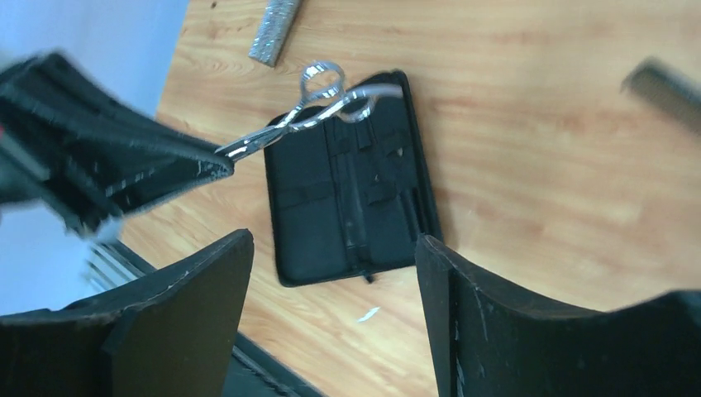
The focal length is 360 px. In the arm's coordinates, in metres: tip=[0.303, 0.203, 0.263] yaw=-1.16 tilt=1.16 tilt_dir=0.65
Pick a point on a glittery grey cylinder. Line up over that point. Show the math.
Glittery grey cylinder: at (266, 50)
Spot straight below the gripper: (459, 259)
Gap right in the image ≈ -0.238 m
Gap up in the image ≈ 0.299 m
Image right, in the arm's axes = (cos(yaw), sin(yaw)) = (cos(-1.16), sin(-1.16)) = (0.399, -0.917)
Image up, in the arm's axes = (-sin(yaw), cos(yaw)) = (0.917, 0.399)
Move = gap right * image right + gap up * image up = -0.238 * (0.399, -0.917) + 0.299 * (0.917, 0.399) = (0.179, 0.338) m
New position = tip + move = (0.303, 0.203) + (0.179, 0.338) = (0.482, 0.541) m
Distance to move = sqrt(0.179^2 + 0.338^2) = 0.382 m
Lined up to begin with (within 0.02 m)? 0.382 >= 0.02, so no
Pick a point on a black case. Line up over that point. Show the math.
Black case: at (349, 184)
Spot straight below the gripper: (459, 259)
Gap right in the image ≈ -0.120 m
Gap up in the image ≈ 0.093 m
Image right, in the arm's axes = (cos(yaw), sin(yaw)) = (cos(-1.16), sin(-1.16)) = (0.399, -0.917)
Image up, in the arm's axes = (-sin(yaw), cos(yaw)) = (0.917, 0.399)
Move = gap right * image right + gap up * image up = -0.120 * (0.399, -0.917) + 0.093 * (0.917, 0.399) = (0.037, 0.147) m
New position = tip + move = (0.303, 0.203) + (0.037, 0.147) = (0.340, 0.350) m
Distance to move = sqrt(0.037^2 + 0.147^2) = 0.152 m
Lined up to begin with (within 0.02 m)? 0.152 >= 0.02, so no
